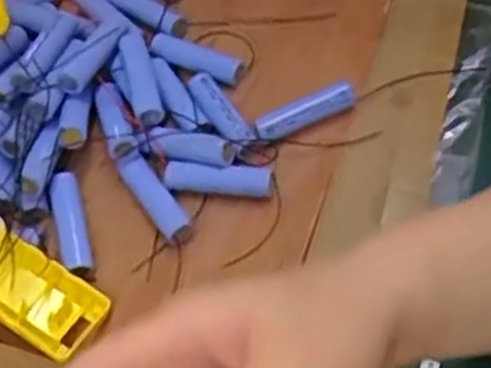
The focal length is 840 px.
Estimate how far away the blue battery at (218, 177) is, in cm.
51.5
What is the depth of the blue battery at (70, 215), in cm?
50.8
